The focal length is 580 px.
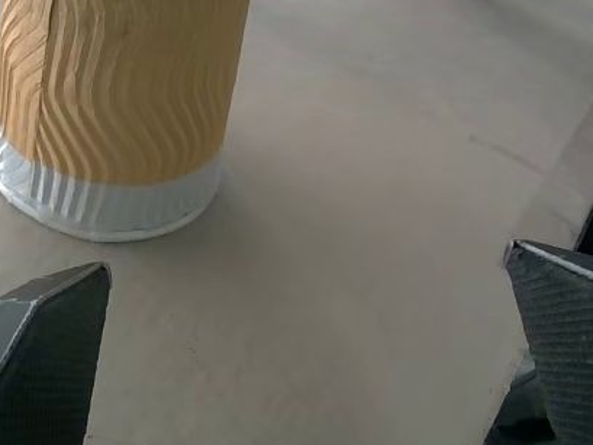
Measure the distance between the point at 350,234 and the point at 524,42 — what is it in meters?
0.253

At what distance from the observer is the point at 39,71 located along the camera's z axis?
0.427 feet

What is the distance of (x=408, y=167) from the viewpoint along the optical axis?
0.221m

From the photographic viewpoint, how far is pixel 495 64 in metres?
0.327

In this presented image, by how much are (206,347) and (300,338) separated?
2.5 centimetres

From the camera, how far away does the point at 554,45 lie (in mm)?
384

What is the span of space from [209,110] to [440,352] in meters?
0.090

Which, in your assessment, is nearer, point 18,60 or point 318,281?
point 18,60

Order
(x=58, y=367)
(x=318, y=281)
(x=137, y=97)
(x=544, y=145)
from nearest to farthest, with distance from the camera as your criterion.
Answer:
(x=58, y=367)
(x=137, y=97)
(x=318, y=281)
(x=544, y=145)

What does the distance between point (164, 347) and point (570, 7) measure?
17.81 inches

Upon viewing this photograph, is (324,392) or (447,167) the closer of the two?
(324,392)

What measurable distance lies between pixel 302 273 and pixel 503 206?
102mm

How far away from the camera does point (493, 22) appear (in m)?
0.378

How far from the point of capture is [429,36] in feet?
1.066

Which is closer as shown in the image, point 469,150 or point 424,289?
point 424,289

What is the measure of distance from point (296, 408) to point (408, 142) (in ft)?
0.442

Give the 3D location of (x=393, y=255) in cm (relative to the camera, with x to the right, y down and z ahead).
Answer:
(3.0, 1.1, 18.2)

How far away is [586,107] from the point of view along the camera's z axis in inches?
12.86

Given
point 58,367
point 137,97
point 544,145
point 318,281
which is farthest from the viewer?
point 544,145

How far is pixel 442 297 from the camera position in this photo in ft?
0.578

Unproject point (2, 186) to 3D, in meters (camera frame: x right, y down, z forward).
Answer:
(-0.080, -0.010, 0.150)

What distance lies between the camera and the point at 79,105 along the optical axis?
0.428 feet

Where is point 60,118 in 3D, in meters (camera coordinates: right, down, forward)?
(-0.056, -0.025, 0.133)
